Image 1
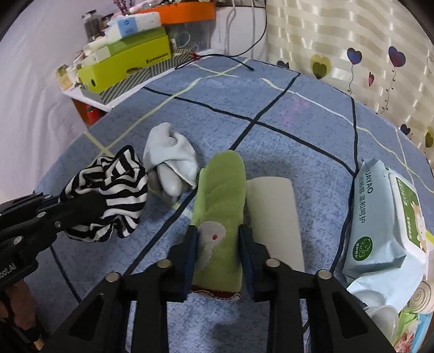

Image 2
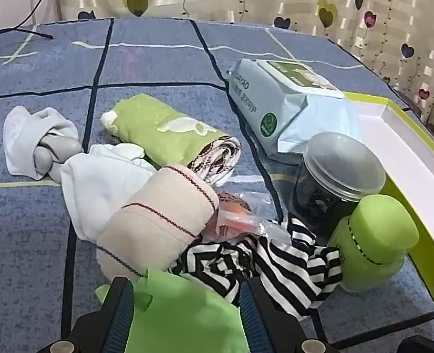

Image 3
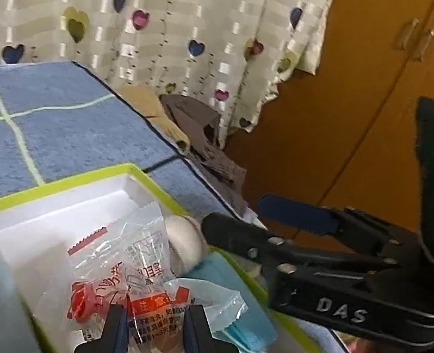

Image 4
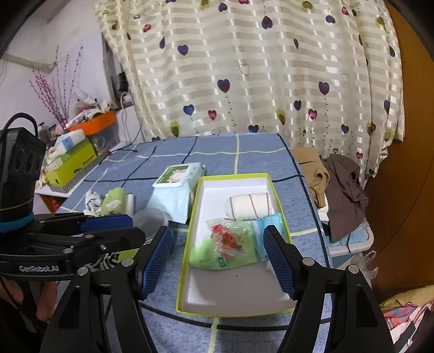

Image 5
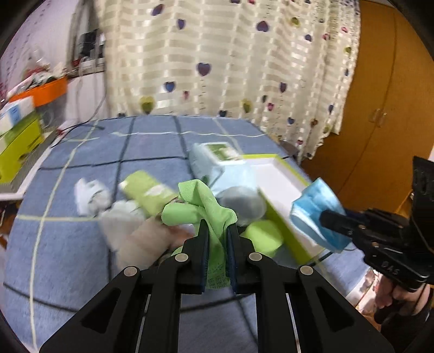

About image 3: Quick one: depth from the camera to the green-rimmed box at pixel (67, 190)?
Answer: Roughly 26.5 centimeters from the viewpoint.
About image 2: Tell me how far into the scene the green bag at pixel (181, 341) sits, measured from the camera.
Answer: Somewhere near 16.2 centimeters.
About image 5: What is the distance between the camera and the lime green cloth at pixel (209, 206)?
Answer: Maybe 12.5 centimeters.
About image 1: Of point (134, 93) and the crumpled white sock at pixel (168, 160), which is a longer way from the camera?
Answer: Point (134, 93) is more distant.
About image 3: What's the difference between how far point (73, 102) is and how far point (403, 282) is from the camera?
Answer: By about 29.6 centimeters.
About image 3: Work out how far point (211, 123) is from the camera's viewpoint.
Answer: The depth is 98.9 centimeters.
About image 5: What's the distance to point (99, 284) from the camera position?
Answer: Around 15.1 centimeters.
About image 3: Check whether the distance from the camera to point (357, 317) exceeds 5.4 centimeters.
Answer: yes
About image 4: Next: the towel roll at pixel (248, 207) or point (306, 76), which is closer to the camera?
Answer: That would be the towel roll at pixel (248, 207).
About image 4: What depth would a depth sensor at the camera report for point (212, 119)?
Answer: It's 71.0 centimeters away.
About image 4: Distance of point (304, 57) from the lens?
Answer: About 46.7 centimeters.
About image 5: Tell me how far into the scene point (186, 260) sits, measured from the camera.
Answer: 7.5 centimeters or so.
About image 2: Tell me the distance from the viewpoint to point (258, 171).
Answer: 29.8 centimeters from the camera.
